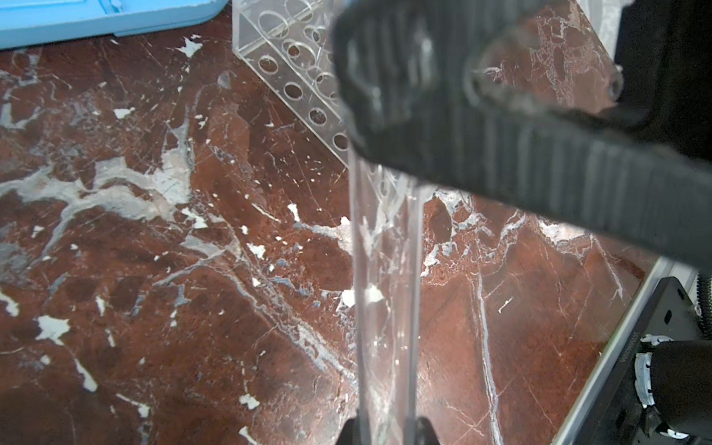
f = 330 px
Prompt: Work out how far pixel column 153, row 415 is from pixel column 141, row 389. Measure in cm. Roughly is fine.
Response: 1 cm.

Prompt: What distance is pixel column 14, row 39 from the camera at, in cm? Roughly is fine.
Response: 16 cm.

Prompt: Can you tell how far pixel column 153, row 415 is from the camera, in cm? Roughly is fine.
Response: 14 cm.

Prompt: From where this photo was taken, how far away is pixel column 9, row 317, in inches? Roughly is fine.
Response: 6 in.

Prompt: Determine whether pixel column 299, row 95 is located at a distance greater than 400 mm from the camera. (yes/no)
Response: No.

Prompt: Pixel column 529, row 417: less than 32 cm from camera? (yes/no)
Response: Yes.

